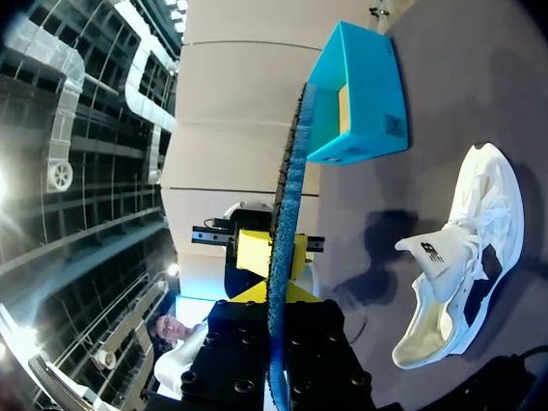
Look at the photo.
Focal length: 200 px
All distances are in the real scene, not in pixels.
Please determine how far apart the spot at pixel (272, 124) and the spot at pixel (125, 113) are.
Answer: roughly 5.28 metres
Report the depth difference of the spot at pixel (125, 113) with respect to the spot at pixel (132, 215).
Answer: roughly -1.56 metres
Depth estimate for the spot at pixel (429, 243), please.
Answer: roughly 0.13 metres
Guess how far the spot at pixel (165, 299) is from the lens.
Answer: roughly 6.66 metres
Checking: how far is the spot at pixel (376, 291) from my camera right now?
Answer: roughly 0.41 metres
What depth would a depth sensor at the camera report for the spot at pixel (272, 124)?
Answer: roughly 1.76 metres
